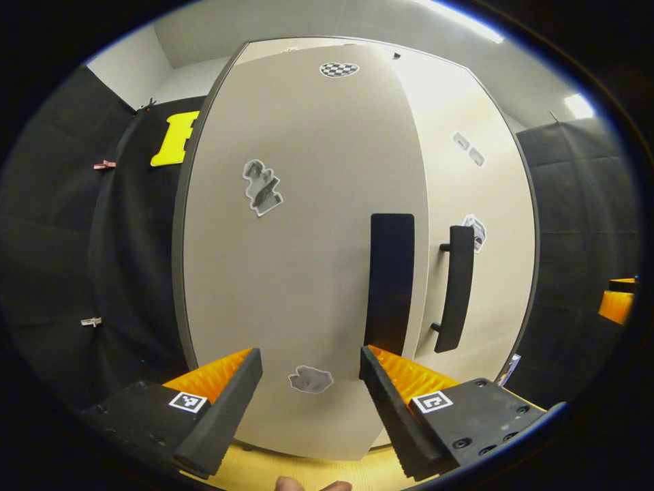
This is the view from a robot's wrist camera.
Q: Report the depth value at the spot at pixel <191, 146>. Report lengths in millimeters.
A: 203
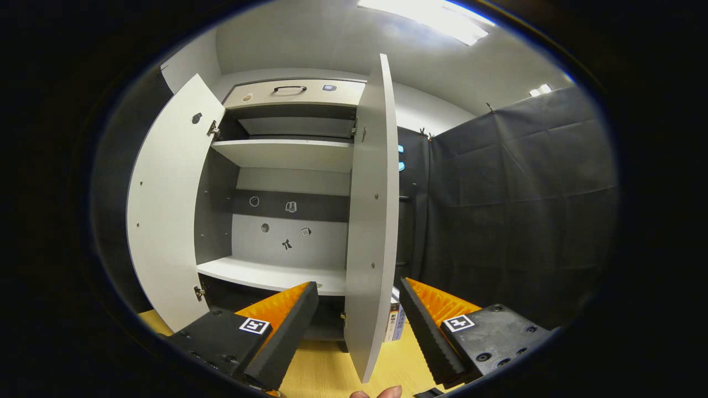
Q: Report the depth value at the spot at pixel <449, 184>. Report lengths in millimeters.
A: 1078
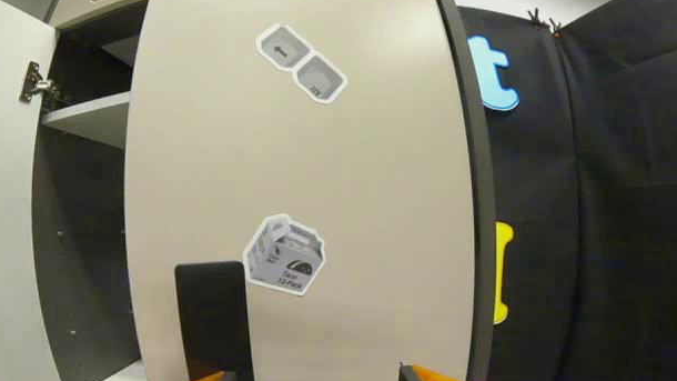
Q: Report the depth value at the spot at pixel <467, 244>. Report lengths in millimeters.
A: 281
